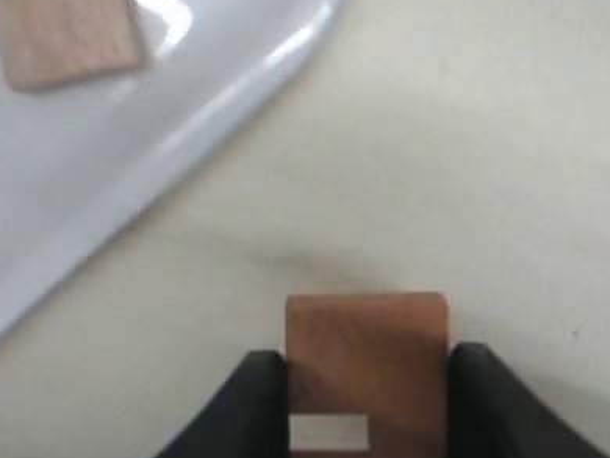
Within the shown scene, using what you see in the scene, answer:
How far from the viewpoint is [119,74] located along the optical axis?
15.3 cm

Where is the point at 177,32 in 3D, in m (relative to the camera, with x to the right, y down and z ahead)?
(-0.025, -0.039, 0.152)

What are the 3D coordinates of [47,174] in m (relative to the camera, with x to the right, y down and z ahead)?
(-0.051, -0.011, 0.156)

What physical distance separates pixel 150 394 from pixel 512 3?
0.11m

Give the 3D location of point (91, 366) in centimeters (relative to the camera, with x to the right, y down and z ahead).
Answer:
(-4.4, 2.9, 16.3)

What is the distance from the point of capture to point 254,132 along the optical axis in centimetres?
15.5

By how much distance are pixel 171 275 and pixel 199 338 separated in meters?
0.01

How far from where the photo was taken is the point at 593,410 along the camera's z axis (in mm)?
159

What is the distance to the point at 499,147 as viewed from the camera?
0.15 metres

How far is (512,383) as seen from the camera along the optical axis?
100 millimetres

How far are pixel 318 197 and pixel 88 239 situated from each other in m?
0.05

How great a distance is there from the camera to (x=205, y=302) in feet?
0.53

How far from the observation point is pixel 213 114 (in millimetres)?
149

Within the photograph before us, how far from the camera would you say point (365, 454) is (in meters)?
0.12

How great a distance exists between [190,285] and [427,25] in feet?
0.23

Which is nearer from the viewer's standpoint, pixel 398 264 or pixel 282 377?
pixel 282 377

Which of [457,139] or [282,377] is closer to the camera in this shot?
[282,377]

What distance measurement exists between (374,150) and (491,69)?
2.8 cm

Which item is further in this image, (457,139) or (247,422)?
(457,139)

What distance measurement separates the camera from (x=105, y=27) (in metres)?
0.15

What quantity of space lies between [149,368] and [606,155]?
0.10 metres
